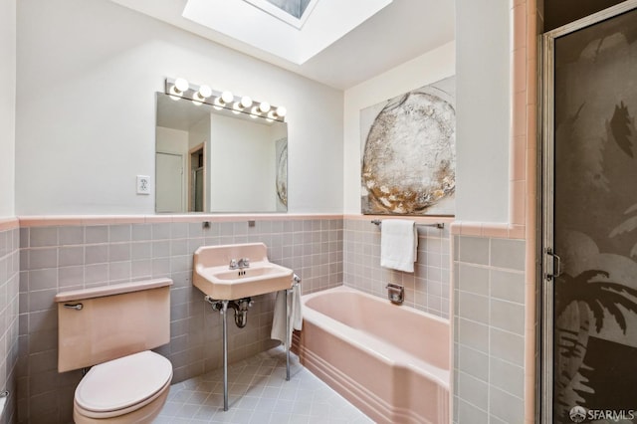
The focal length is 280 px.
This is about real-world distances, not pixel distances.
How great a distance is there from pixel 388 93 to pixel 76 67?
2.19 metres

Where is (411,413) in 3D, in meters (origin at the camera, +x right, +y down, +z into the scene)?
(0.50, 1.08, 1.48)

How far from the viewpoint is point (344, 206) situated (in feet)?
9.43

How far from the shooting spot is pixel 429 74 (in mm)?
2137

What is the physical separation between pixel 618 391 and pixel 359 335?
121 centimetres

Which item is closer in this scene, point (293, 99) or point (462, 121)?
point (462, 121)

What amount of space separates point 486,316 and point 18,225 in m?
2.24

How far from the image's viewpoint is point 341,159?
2.86m

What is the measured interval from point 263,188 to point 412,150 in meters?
1.27

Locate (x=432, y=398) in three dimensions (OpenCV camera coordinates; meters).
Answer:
(0.58, 0.95, 1.40)

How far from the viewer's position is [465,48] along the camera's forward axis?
3.81 feet

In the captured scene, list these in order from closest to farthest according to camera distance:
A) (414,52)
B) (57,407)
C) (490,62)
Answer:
(490,62) → (57,407) → (414,52)

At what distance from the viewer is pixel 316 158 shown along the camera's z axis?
2.64 meters

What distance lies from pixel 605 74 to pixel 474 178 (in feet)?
1.63

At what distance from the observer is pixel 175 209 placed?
1.89 meters

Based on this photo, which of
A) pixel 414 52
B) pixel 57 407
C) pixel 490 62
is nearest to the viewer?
pixel 490 62

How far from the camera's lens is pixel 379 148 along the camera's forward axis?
8.18 ft

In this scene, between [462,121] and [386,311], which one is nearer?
[462,121]

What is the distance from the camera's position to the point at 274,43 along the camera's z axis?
2.17 m

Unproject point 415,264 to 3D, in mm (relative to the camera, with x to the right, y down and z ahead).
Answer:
(788, 424, 2238)

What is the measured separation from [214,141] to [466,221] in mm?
1785

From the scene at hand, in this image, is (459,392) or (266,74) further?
(266,74)

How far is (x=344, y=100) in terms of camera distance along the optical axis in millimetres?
2863
